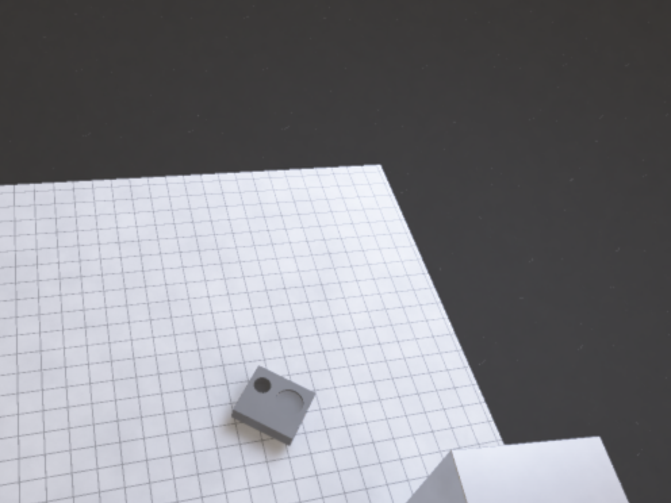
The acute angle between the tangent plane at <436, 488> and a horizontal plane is 90 degrees.
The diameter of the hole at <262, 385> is 21 mm.
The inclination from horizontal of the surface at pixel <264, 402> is 0 degrees.
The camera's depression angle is 48 degrees.
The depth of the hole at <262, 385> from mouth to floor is 12 mm.
